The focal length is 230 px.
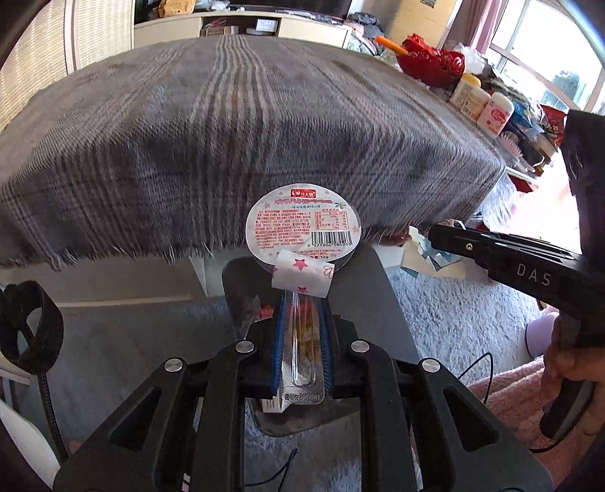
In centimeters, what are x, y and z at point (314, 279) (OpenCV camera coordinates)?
(0.5, 1.6, 10.5)

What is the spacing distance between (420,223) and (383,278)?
0.380ft

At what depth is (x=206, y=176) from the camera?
0.514 ft

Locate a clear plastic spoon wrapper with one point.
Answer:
(302, 340)

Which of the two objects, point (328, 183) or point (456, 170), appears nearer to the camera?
point (328, 183)

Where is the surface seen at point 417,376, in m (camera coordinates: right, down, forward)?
(0.039, 0.045, 0.063)

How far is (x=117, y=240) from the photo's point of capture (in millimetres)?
175

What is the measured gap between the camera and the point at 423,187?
0.243 metres

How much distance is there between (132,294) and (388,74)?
653 millimetres

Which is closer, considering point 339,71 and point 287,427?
point 287,427

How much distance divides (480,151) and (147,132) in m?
0.363

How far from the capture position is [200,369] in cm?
7.0

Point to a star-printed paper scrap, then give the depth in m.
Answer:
[302, 278], 0.105 m

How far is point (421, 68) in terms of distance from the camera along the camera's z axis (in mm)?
414

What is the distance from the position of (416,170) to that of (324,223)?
0.149 metres

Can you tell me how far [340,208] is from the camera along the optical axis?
14.3 centimetres

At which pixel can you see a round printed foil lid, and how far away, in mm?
(303, 227), 132 mm

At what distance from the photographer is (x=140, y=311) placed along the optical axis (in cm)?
37.6

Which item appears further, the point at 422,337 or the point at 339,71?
the point at 422,337

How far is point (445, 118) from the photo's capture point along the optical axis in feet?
0.853
